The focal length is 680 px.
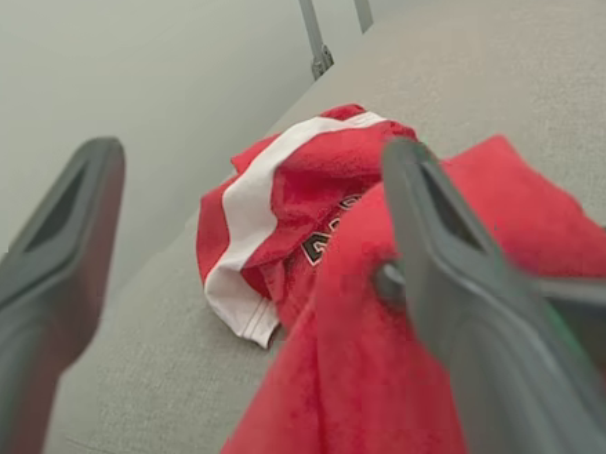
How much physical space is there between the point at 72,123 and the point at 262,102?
0.51 metres

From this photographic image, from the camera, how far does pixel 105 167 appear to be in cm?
9.6

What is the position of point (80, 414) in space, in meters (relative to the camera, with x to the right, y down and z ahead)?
(-0.147, 0.123, 0.466)

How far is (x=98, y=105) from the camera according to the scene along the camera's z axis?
0.89 m

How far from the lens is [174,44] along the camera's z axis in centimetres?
103.8

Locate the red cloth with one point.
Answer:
(356, 449)

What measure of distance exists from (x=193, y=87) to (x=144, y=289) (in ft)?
2.00

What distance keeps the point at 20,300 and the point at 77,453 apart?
41.2 cm

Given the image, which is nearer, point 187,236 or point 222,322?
point 222,322

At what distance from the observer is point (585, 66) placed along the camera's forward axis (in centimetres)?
63.4

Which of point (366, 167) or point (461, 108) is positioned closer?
point (366, 167)

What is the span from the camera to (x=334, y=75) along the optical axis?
867 millimetres

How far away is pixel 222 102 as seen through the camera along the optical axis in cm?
117.0

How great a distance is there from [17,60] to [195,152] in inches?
15.07

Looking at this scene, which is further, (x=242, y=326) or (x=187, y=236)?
(x=187, y=236)

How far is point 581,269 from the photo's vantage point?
0.471ft

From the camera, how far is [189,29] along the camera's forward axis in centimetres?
107.9

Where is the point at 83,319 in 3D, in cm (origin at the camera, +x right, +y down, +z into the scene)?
(-2.8, 1.2, 8.8)
